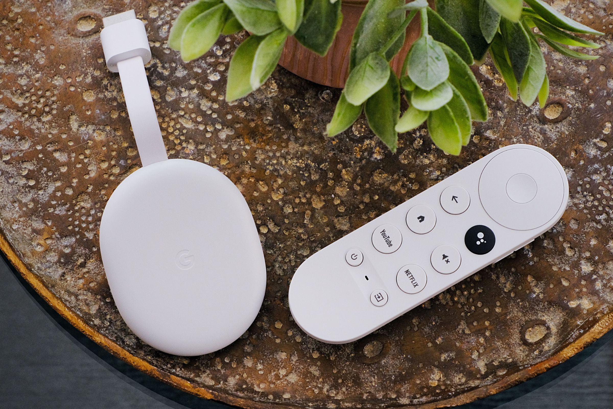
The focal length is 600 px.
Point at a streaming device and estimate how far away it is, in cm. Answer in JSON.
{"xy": [173, 228], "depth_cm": 23.4}
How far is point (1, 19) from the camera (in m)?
0.243
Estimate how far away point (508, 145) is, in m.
0.242
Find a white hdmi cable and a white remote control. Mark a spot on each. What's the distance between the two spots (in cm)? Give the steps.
White hdmi cable: pixel (134, 80), depth ≈ 23.1 cm
White remote control: pixel (429, 243), depth ≈ 23.7 cm
Offset across the image ≈ 13.1 cm
Depth offset = 23.7 - 23.1 = 0.6 cm
Total distance = √(offset across the image² + depth offset²) = √(13.1² + 0.6²) = 13.1 cm
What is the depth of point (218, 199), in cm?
23.4
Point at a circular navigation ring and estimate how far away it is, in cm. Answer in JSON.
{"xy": [521, 188], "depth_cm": 23.3}
